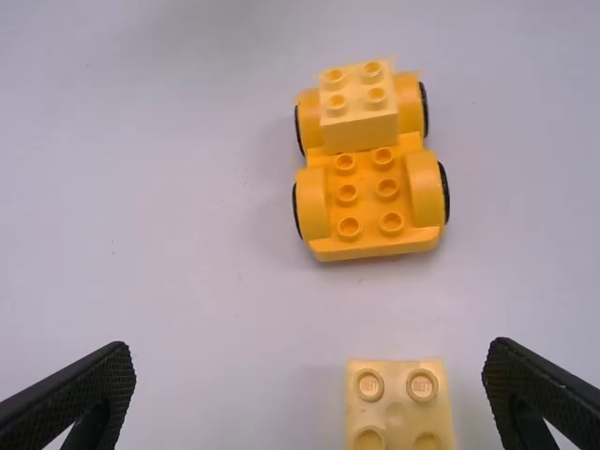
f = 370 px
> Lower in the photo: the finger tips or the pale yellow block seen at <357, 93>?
In the photo, the finger tips appear lower than the pale yellow block seen at <357, 93>.
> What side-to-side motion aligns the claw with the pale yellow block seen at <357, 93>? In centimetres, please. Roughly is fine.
2 centimetres to the right, approximately.
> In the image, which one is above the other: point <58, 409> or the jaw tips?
In the image, the jaw tips are above point <58, 409>.
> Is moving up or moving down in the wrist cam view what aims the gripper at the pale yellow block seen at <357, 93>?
Shift up, then it points at the pale yellow block seen at <357, 93>.
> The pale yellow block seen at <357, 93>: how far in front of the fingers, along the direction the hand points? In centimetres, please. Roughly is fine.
Around 10 centimetres to go.
